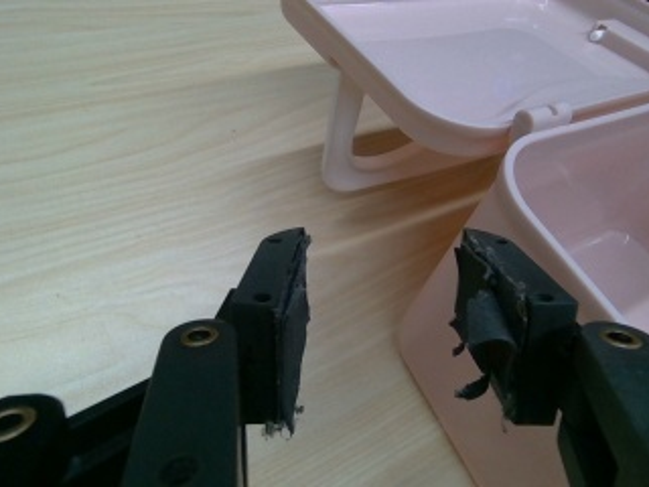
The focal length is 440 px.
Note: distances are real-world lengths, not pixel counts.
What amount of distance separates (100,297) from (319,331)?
10.8 cm

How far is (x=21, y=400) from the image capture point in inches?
2.48

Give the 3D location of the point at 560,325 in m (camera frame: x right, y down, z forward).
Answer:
(0.040, 0.014, 0.072)

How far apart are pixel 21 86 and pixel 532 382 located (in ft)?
1.103

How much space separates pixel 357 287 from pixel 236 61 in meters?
0.206

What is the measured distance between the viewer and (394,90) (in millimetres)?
156

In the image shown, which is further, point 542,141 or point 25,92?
point 25,92

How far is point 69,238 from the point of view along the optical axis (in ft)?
0.766

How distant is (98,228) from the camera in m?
0.240

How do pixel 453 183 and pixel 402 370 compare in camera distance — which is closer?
pixel 402 370

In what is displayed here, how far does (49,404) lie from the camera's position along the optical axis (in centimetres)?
6.3

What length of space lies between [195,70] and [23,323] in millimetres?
206

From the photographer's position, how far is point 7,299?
0.211 metres

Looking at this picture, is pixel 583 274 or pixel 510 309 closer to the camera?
pixel 510 309

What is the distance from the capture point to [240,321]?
3.03 inches

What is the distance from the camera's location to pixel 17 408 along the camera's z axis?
0.062m

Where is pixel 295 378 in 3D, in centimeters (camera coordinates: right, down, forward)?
(-0.6, 2.7, 8.8)

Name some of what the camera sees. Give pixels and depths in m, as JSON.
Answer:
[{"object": "lid", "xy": [485, 61], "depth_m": 0.248}]
